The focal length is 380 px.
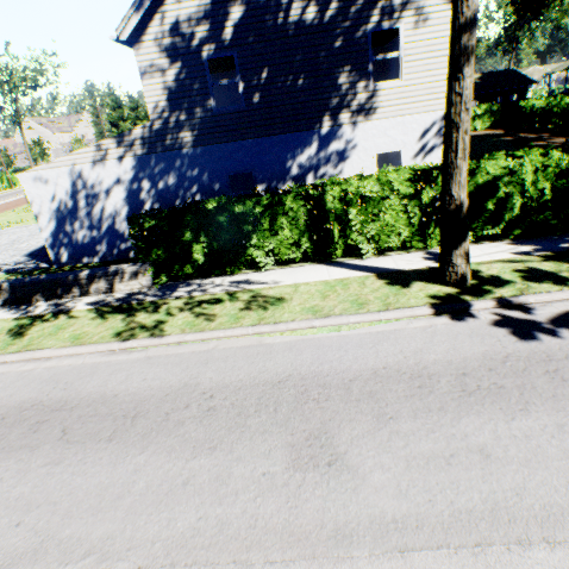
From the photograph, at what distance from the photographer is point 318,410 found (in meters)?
5.66

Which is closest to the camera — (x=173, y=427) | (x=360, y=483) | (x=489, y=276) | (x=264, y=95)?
(x=360, y=483)

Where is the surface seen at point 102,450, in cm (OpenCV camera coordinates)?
(-260, 237, 546)

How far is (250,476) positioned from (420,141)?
1155cm

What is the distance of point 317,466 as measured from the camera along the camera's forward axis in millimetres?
4780

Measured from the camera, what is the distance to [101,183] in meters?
13.0

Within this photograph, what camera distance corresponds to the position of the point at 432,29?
1120cm

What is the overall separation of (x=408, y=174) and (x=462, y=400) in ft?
21.2

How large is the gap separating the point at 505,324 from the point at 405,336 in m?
1.81

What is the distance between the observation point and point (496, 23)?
54018 millimetres

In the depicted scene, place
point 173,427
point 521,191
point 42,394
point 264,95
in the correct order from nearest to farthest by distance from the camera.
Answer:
1. point 173,427
2. point 42,394
3. point 521,191
4. point 264,95

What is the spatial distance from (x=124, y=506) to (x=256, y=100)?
11308mm

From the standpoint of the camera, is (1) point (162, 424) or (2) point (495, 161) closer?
(1) point (162, 424)

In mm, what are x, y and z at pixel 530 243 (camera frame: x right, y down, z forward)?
(6407, -1080, 10070)

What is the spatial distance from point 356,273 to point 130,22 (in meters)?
9.69

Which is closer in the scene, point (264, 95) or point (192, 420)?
point (192, 420)

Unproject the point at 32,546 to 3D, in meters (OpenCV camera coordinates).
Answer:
(-2.82, 2.93, 4.27)

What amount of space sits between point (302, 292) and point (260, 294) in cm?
106

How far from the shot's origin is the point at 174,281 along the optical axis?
11.0m

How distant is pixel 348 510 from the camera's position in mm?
4222

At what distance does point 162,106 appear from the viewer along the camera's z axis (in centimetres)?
1201

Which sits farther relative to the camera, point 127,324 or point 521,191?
point 521,191

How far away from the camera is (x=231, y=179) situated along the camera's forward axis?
2268 cm
